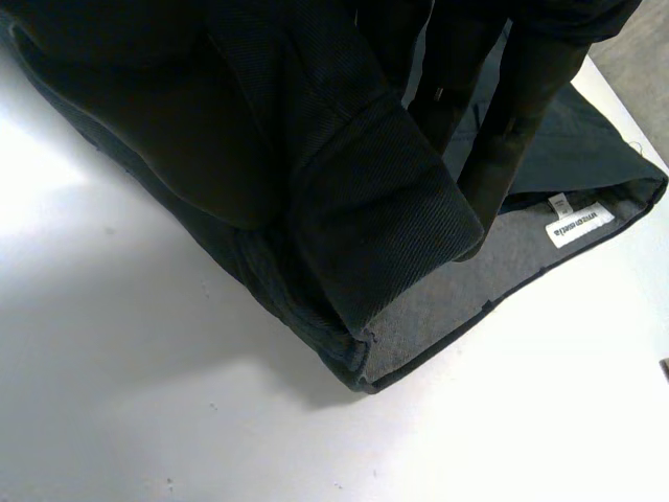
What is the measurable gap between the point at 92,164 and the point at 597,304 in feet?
0.996

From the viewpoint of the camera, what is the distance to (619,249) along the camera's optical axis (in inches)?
13.35

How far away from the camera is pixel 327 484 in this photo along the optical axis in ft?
0.430

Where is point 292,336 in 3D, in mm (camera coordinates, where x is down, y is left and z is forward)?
(32, 14, 147)

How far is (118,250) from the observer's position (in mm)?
129

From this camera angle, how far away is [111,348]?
11.7 centimetres

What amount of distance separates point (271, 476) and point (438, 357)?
8.9cm

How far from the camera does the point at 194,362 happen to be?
12.7cm

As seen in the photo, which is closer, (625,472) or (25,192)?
(25,192)

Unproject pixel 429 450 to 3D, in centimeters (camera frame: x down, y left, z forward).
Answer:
(7.7, -3.7, 15.6)

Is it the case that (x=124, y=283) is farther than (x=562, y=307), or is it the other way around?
(x=562, y=307)

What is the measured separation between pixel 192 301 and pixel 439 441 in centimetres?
10.9

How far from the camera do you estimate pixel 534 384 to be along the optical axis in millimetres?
207

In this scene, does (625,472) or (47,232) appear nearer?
(47,232)

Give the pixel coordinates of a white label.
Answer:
(580,222)

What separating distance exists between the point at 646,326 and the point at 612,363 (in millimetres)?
77

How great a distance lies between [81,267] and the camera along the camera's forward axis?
12.2 cm

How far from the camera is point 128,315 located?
12.3 cm
